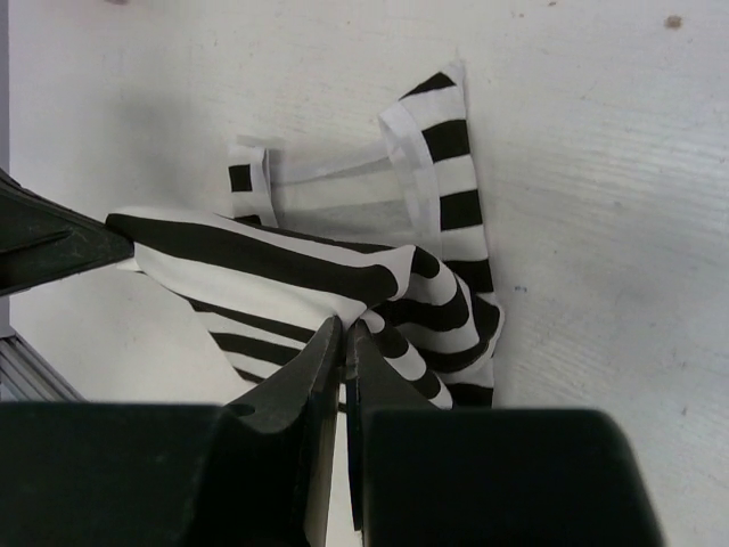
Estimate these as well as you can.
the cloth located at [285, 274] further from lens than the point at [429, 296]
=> no
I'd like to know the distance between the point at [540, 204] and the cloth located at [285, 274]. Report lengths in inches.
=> 5.7 in
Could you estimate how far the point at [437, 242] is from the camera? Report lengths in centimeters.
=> 27.2 cm
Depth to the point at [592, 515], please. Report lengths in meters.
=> 0.028 m
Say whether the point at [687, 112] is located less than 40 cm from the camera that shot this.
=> yes
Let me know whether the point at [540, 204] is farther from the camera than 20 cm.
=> yes
